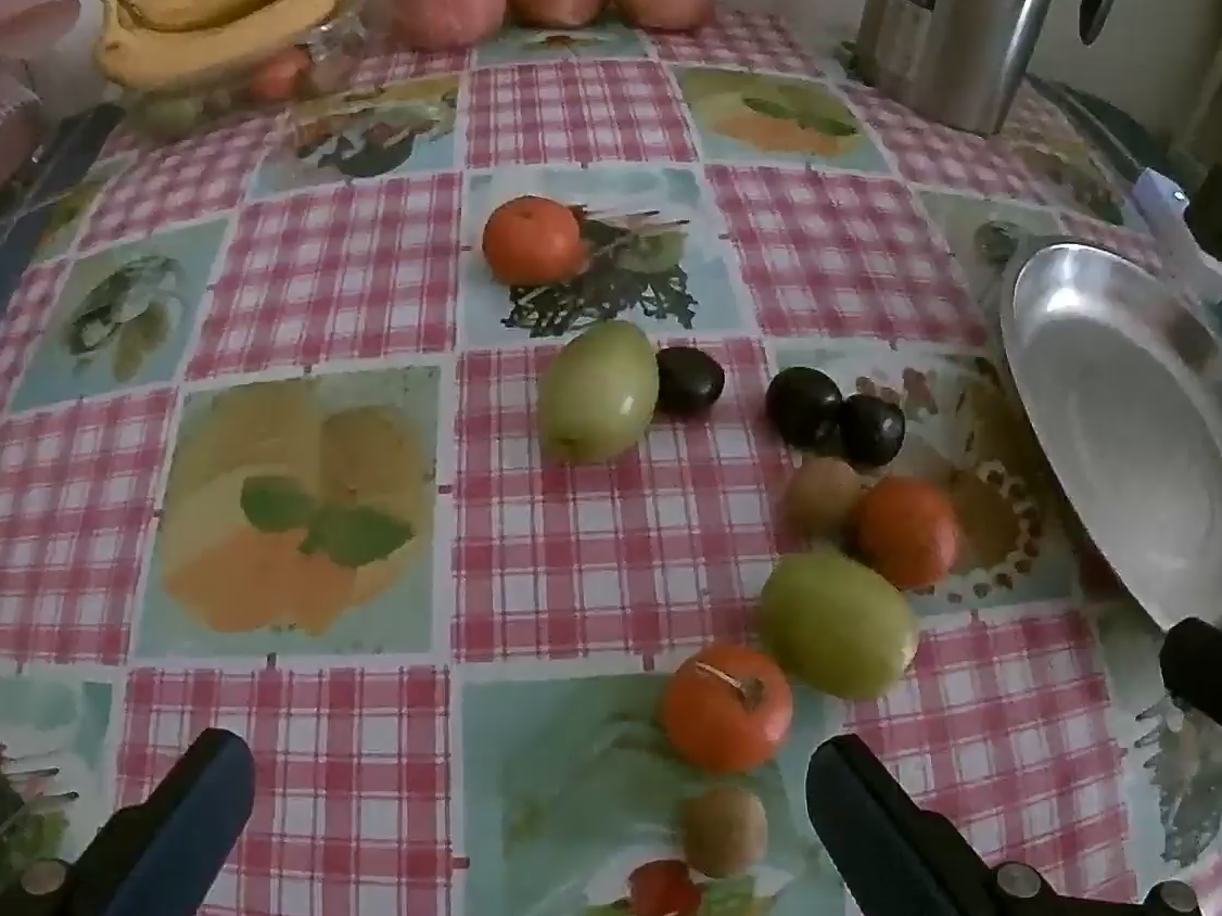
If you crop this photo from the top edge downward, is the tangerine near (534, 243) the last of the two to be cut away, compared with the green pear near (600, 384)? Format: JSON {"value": "no"}
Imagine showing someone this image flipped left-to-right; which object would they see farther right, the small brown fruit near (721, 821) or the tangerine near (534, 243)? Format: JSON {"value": "the tangerine"}
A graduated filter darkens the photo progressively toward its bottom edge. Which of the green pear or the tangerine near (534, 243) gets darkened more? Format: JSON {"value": "the green pear"}
